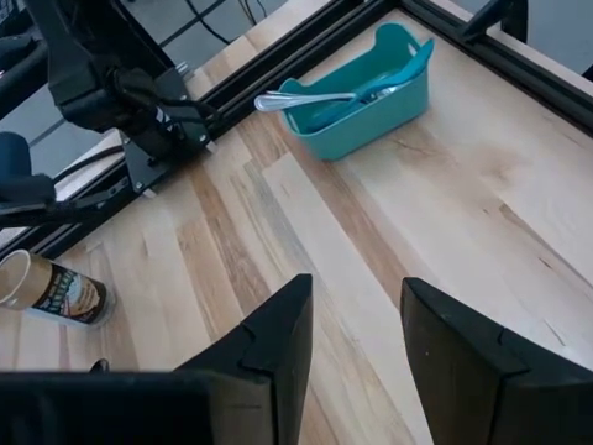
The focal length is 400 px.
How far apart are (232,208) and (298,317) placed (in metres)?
0.415

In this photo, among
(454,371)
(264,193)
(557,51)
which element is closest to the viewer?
(454,371)

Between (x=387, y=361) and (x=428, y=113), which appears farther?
(x=428, y=113)

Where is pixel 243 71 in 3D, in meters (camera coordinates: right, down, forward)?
(-0.075, -0.220, 0.589)

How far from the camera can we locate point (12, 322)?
1.852ft

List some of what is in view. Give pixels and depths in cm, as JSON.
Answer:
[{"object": "teal caddy", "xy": [351, 92], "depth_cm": 47.5}]

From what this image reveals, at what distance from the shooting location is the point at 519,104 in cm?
38.2

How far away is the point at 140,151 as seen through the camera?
582 mm

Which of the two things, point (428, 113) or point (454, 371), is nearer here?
point (454, 371)

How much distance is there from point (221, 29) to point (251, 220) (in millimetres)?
2367

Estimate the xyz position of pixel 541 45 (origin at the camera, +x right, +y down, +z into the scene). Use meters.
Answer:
(0.913, -0.659, 1.429)

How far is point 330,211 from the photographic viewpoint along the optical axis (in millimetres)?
422

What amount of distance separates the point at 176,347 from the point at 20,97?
761 millimetres

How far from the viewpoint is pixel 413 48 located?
1.370 ft

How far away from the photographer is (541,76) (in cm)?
36.9

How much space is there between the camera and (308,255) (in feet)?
1.342

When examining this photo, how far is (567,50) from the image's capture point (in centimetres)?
137.0

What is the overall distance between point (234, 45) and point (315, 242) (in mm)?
411
